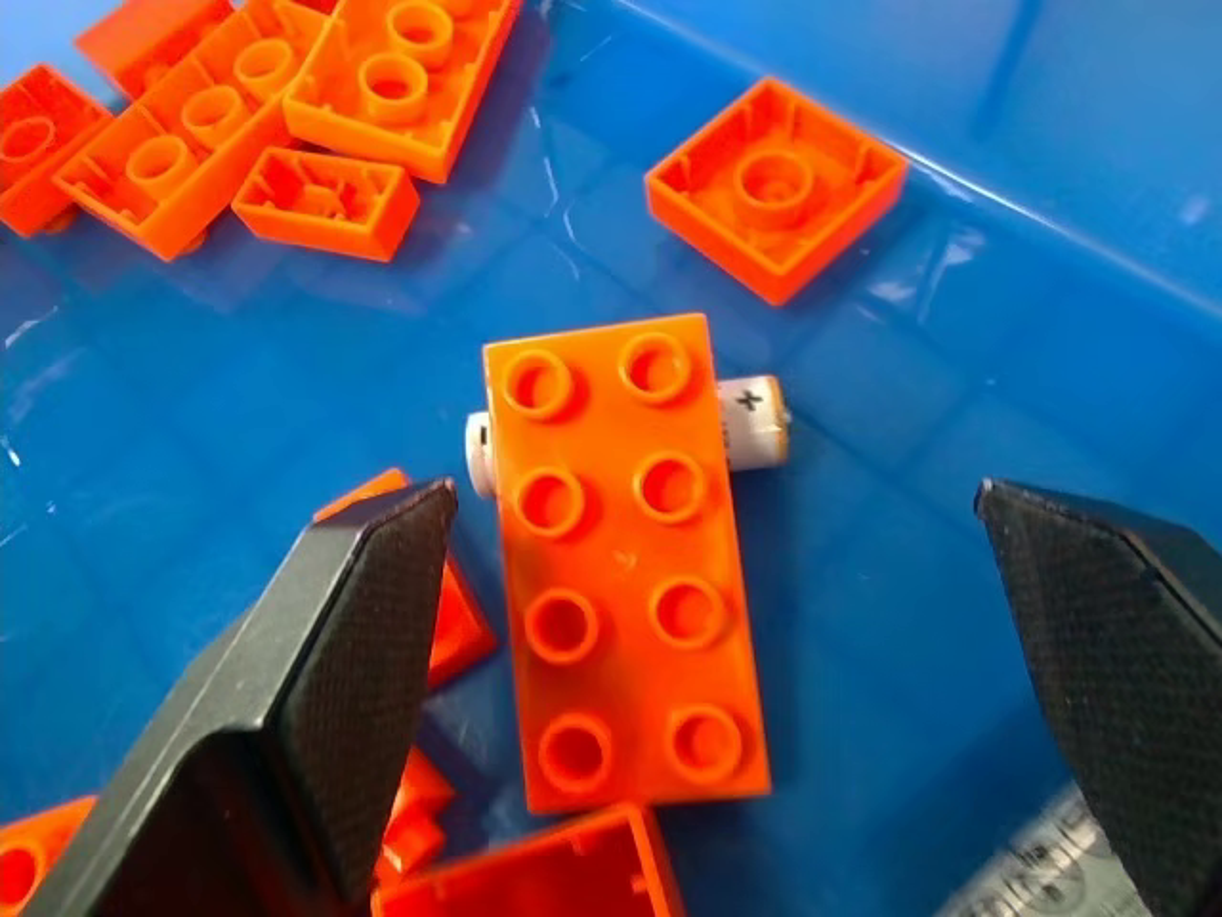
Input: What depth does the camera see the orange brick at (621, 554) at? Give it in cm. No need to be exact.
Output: 10
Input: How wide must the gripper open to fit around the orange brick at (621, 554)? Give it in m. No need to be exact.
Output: 0.03
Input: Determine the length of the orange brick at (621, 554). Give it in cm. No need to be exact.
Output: 6
